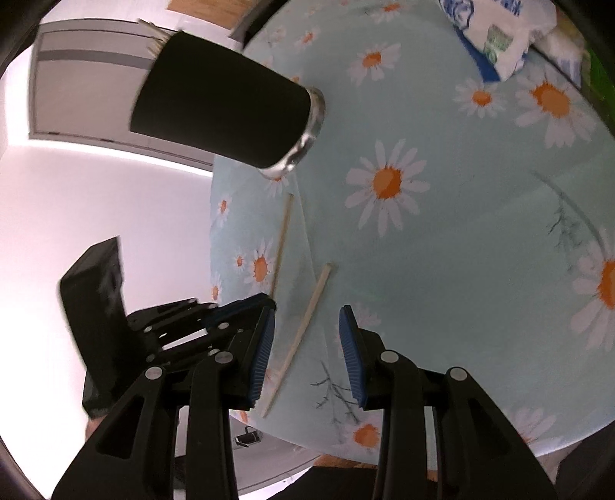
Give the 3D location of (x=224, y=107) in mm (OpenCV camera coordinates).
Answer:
(-65, -119, 156)

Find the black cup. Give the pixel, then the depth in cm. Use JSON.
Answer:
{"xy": [223, 111], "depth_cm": 15.8}

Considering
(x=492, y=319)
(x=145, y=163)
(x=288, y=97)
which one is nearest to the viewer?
(x=492, y=319)

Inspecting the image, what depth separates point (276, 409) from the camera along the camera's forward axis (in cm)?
20.3

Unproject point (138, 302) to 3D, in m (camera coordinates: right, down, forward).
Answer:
(-0.963, 0.274, 1.097)

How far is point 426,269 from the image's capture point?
12.0 centimetres

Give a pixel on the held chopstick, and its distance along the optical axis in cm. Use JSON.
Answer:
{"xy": [282, 237], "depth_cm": 22.4}

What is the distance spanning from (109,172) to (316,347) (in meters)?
1.736

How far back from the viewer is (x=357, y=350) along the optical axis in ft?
0.276

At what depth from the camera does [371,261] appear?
14.9cm

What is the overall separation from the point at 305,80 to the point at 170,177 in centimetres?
159.1

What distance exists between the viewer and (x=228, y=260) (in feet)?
1.025

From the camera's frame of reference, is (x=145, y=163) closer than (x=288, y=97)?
No

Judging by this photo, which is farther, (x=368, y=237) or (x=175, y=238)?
(x=175, y=238)

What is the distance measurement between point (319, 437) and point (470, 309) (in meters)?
0.157

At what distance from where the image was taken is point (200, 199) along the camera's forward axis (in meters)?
1.581

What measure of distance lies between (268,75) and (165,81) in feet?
0.306

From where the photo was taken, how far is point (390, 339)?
13.0cm

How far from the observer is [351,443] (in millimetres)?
134
